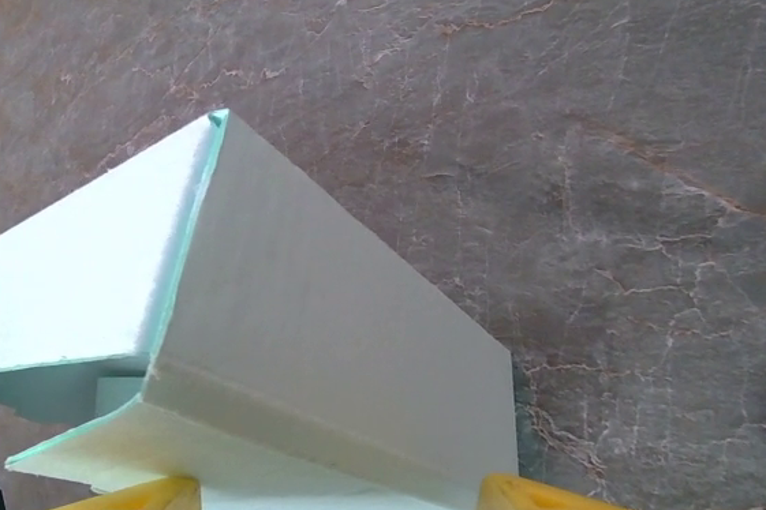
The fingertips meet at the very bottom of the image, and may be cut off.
1. What two moves in the plane perpendicular to the gripper's axis would put the TCP in line with the paper box at (316, 332)?
Left by 0.003m / up by 0.032m.
2. I'd like the distance from the camera to the paper box at (316, 332).
0.083m.
